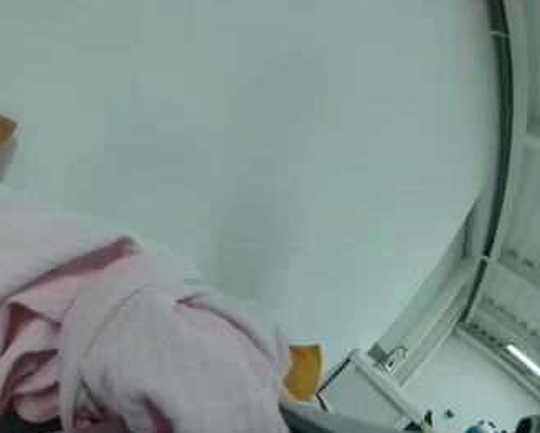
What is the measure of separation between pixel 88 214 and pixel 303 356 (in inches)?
24.32

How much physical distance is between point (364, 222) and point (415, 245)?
485 millimetres

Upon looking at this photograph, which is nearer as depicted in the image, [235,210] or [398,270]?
[235,210]

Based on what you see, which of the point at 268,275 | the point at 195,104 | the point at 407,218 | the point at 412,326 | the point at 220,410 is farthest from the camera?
the point at 412,326

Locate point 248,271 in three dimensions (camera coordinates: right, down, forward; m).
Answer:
(-0.049, 0.128, 0.569)

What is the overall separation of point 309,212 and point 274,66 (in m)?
0.329

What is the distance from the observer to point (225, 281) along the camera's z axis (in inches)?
21.13

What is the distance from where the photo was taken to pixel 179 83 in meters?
0.381

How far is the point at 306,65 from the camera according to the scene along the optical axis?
0.515 m

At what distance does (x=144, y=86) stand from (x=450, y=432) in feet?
17.619

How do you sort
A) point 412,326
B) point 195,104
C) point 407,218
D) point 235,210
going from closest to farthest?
point 195,104 < point 235,210 < point 407,218 < point 412,326

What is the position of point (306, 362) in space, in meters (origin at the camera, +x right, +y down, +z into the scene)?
(0.111, 0.395, 0.606)

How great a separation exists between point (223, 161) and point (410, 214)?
801 millimetres

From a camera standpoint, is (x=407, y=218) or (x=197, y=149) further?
(x=407, y=218)

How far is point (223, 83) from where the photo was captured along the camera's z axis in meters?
0.426

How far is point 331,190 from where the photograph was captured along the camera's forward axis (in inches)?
25.62

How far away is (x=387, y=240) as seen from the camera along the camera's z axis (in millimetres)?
904

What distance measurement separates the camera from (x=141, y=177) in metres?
0.380

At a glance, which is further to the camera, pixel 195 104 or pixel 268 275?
pixel 268 275

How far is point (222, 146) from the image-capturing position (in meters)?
0.453

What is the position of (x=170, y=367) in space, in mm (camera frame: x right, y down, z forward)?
(-34, 51, 70)

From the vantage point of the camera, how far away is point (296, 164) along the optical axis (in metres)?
0.563

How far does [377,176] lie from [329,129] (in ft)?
0.820
